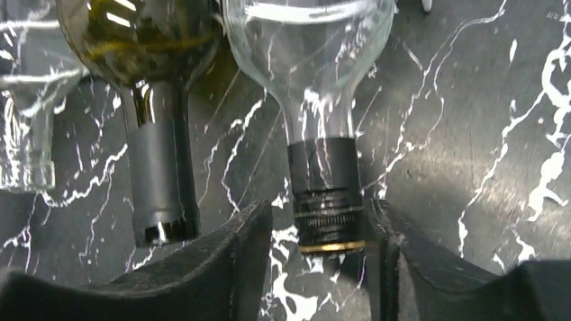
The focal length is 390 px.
How far forward until the jaws are level with the wine bottle at x=308, y=22?
(A) 1.9 cm
(B) 11.0 cm
(C) 3.4 cm
(D) 6.1 cm
D
What left-right shift would put the TCP in line with the wine bottle at x=308, y=22?
0.4 cm left
